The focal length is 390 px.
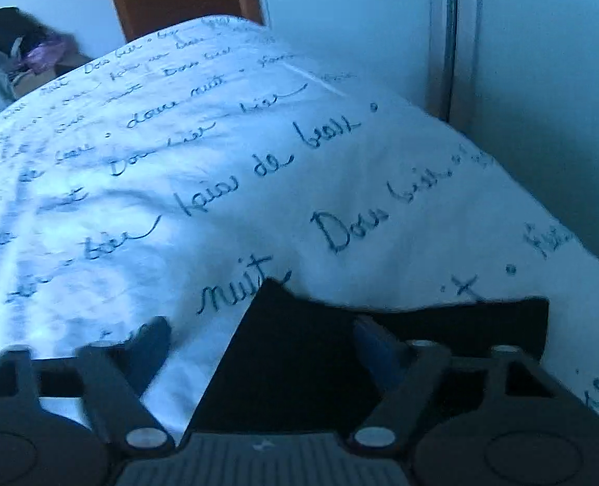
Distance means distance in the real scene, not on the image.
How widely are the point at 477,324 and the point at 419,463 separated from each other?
9.3 centimetres

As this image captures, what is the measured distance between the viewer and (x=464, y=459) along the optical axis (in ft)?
0.165

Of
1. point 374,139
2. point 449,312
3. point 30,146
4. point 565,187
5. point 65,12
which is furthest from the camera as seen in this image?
point 65,12

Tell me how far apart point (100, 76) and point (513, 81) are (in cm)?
57.0

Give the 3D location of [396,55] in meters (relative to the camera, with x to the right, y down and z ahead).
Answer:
(0.201, -0.371, 0.698)

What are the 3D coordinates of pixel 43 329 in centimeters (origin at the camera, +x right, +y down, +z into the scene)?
(-13.8, 4.9, 17.5)

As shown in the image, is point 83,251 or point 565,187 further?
point 565,187

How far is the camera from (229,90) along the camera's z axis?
296 mm

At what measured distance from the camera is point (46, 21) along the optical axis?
60.88 inches

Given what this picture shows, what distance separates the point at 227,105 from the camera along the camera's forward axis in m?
0.281

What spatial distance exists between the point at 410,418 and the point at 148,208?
200 millimetres

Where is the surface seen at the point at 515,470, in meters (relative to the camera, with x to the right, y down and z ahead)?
(0.034, 0.035, 0.046)

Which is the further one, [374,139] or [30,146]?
[30,146]

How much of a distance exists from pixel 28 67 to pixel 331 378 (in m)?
1.908

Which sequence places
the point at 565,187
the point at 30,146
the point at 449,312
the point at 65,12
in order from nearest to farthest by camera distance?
1. the point at 449,312
2. the point at 30,146
3. the point at 565,187
4. the point at 65,12

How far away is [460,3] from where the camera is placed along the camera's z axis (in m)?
0.482

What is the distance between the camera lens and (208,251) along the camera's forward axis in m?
0.193

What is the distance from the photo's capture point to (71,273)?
0.649ft

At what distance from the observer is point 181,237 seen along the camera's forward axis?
0.662 ft

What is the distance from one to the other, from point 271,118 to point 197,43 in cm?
21.6

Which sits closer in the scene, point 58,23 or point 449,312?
point 449,312

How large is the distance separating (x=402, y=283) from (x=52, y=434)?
144 mm

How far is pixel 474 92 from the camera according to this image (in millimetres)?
562
